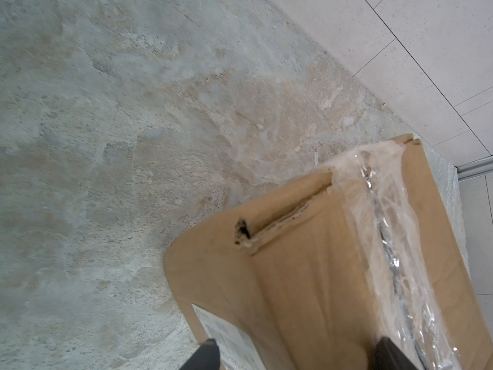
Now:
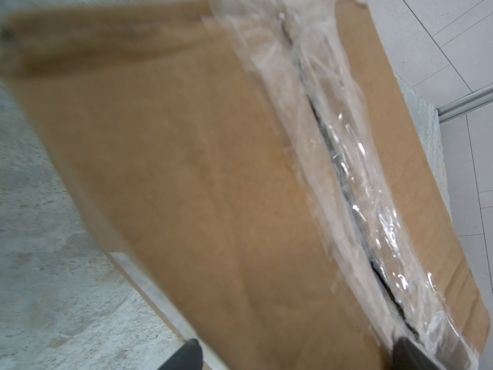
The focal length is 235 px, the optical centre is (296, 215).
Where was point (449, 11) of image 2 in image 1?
[470, 88]
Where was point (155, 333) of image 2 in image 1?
hidden
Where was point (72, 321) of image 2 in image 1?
[130, 345]
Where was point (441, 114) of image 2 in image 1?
[460, 172]
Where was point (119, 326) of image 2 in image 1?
[165, 354]
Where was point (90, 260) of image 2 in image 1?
[151, 291]
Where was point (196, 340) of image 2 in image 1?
on the gripper
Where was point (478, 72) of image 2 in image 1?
out of view
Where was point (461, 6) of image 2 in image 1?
[481, 85]
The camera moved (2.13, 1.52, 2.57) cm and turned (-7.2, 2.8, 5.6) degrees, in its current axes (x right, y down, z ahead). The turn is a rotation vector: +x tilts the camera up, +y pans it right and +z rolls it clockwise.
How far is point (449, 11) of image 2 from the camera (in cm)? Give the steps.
In image 1: (470, 88)
Lens distortion: small, but non-square pixels can throw off triangulation
Depth: about 40.2 cm
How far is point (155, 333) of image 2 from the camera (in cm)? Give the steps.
In image 1: hidden, so can't triangulate
Depth: about 17.1 cm
